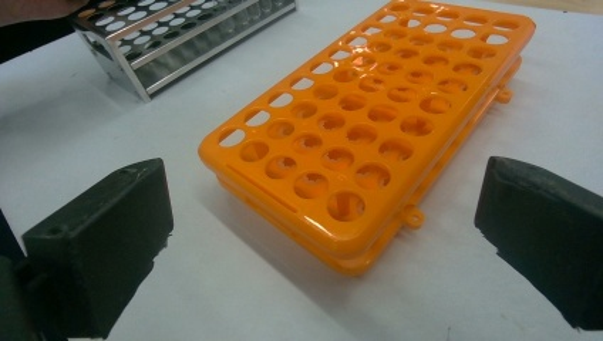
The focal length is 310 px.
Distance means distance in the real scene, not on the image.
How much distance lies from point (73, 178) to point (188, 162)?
4.18 inches

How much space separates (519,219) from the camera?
2.76 inches

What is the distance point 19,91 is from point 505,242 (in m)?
0.531

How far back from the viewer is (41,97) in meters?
0.374

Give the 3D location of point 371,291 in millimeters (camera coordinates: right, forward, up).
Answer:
(39, 169, -67)

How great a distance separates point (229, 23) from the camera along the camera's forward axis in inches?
14.39

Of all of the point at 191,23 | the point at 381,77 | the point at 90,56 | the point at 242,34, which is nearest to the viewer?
the point at 381,77

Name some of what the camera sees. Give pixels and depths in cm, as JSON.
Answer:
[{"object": "orange tube rack", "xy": [370, 134], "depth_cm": 18.3}]

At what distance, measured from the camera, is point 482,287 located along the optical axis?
163mm

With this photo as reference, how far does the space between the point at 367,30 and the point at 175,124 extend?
196mm

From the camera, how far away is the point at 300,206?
0.153 metres

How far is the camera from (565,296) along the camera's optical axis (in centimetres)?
6.3

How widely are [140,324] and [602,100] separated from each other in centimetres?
35.7

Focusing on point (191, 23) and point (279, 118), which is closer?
point (279, 118)

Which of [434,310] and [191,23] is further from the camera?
[191,23]

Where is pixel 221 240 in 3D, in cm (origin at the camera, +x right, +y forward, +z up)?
(-5.3, 20.4, -4.7)

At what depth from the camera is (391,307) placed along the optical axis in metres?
0.163

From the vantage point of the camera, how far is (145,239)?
7.6 cm
